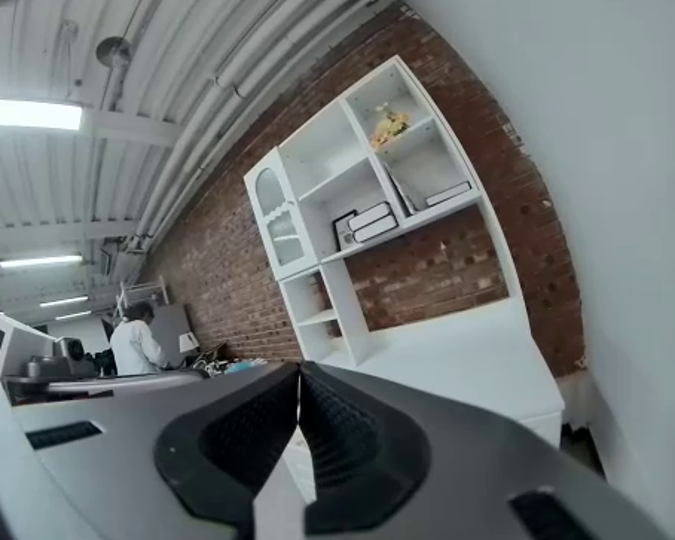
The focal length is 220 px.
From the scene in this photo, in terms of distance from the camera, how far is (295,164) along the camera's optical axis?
1119 mm

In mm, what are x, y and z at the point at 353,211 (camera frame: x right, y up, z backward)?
(85, 300, -1149)

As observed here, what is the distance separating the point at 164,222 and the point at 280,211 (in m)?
2.16

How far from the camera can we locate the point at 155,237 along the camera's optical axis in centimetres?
243.9

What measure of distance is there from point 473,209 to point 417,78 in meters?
0.73

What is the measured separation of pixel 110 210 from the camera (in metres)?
2.03

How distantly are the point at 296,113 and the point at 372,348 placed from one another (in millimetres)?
1542

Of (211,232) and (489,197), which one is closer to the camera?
(489,197)

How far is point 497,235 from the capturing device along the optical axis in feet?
2.33

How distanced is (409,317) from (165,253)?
10.590 feet

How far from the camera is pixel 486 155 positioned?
867mm

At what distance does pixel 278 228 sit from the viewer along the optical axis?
110.7 cm

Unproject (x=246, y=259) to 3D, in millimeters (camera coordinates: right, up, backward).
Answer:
(-753, 81, -1758)

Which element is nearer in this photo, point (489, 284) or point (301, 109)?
point (489, 284)

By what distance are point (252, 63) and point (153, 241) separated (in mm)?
2982

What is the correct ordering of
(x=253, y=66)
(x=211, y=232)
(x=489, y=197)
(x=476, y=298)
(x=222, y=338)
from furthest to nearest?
(x=222, y=338)
(x=211, y=232)
(x=253, y=66)
(x=476, y=298)
(x=489, y=197)

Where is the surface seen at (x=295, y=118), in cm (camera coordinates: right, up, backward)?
(-26.5, 103.5, -132.5)

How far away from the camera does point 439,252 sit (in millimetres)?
1045

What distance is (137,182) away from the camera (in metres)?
1.87

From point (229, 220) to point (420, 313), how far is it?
1.65 metres

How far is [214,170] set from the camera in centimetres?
183.4

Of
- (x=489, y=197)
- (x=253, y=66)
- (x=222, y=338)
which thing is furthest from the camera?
(x=222, y=338)

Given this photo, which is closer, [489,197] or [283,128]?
[489,197]
